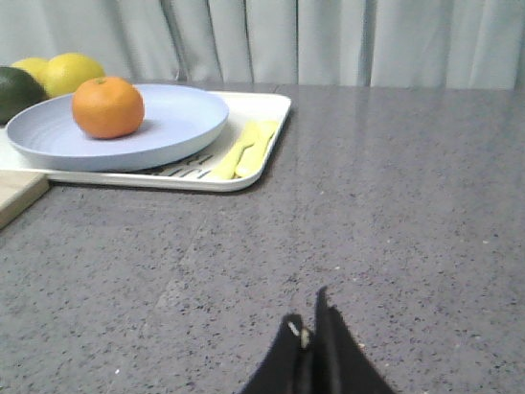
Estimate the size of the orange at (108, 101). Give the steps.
Actual span ≈ 6.5 cm
Edges: (108, 77), (108, 138)
Span in pixels = 138 - 77 = 61 px
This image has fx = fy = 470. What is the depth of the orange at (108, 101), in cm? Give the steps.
Distance = focal length · actual span / span in pixels = 470 · 6.5 / 61 = 50.1 cm
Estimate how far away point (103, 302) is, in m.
0.30
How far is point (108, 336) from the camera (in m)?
0.28
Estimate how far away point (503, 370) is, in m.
0.26
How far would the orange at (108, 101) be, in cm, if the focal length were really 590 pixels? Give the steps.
Distance = focal length · actual span / span in pixels = 590 · 6.5 / 61 = 62.9 cm
